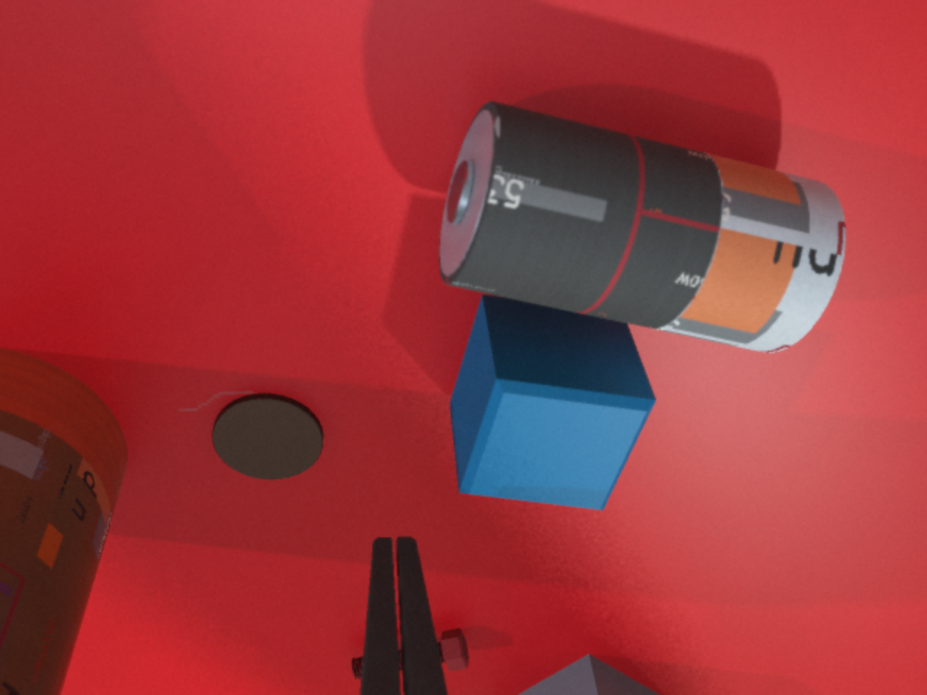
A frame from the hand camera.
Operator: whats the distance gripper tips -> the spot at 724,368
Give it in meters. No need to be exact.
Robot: 0.07 m
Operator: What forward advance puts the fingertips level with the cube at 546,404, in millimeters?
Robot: 12 mm
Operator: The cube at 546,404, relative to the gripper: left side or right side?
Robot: right
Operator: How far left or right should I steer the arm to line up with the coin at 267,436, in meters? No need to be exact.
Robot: left by 0.02 m
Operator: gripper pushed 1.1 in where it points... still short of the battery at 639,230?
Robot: no
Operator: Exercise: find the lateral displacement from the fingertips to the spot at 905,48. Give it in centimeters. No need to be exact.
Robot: right by 7 cm
